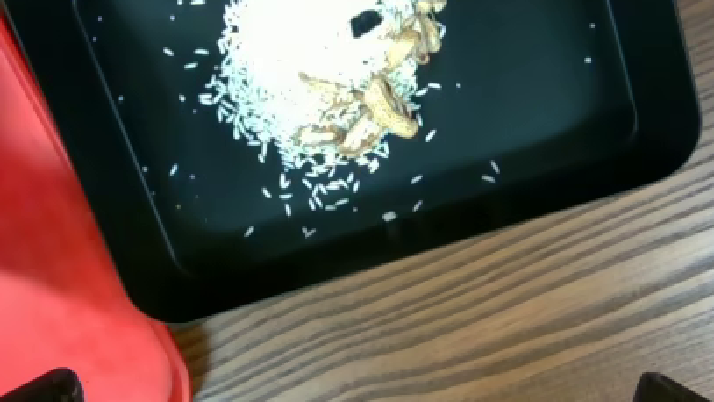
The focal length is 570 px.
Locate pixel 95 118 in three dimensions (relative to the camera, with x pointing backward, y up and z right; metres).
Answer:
(-0.278, 0.041, -0.128)

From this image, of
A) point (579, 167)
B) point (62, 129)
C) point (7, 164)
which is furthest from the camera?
point (7, 164)

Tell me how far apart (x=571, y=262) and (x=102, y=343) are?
25.8 cm

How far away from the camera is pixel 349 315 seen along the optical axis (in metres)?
0.308

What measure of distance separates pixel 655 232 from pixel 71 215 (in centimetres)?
30.5

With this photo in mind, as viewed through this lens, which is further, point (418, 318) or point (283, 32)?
point (418, 318)

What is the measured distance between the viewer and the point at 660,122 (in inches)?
10.23

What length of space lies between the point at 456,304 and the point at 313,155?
0.109m

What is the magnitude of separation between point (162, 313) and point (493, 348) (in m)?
0.172

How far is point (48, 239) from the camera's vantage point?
30.7 centimetres

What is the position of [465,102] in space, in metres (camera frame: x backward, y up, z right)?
(-0.277, 0.048, 0.053)

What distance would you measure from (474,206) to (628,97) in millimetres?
90

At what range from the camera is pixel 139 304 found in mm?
269

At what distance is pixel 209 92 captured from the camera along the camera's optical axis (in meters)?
0.284

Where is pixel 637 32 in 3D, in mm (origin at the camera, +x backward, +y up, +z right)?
(-253, 76, 126)

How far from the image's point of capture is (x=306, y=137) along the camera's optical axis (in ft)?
0.931

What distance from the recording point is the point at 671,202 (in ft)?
0.933

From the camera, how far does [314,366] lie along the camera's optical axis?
1.036 ft

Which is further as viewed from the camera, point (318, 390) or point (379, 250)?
point (318, 390)

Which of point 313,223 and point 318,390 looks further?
point 318,390

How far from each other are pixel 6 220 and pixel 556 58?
0.980 feet

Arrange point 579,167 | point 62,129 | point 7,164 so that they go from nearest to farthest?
point 62,129 → point 579,167 → point 7,164

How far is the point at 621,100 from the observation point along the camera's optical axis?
27.3 centimetres
